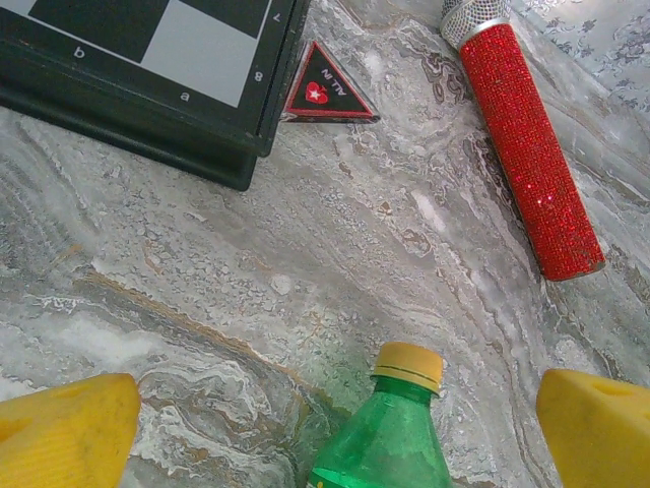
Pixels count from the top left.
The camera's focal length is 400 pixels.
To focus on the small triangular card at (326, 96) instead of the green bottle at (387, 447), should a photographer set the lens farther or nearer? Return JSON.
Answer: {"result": "farther"}
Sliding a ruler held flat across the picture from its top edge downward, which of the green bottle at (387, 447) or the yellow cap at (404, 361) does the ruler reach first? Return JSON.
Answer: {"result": "the yellow cap"}
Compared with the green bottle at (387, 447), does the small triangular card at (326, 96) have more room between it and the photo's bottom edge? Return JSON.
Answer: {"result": "yes"}
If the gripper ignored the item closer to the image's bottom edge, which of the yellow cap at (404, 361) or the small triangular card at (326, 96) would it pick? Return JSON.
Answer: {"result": "the small triangular card"}
